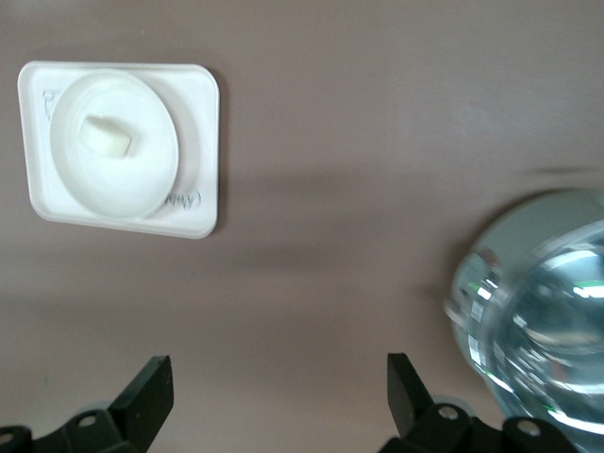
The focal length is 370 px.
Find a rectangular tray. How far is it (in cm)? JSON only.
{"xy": [200, 113], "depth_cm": 46.6}
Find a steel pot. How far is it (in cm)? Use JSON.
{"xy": [538, 302], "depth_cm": 37.7}
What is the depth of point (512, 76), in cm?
38.3
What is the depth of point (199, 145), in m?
0.476
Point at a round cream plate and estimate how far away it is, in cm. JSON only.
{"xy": [144, 185], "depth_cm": 50.4}
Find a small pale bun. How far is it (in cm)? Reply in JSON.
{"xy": [107, 137], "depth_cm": 45.7}
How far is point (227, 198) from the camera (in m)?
0.485
